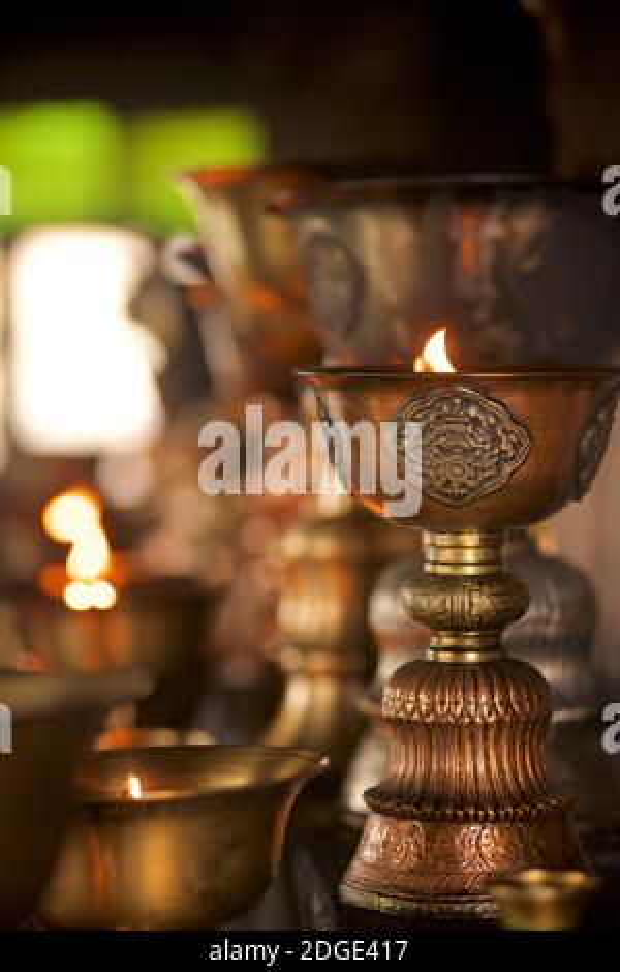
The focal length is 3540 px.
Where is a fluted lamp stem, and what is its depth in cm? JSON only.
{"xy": [461, 751], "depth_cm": 125.2}
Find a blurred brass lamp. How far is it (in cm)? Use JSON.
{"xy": [327, 629], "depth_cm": 156.8}
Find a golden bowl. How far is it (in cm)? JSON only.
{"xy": [174, 836], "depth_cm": 115.1}
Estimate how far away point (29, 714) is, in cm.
108.7
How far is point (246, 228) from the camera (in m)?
1.527
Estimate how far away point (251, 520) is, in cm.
196.4
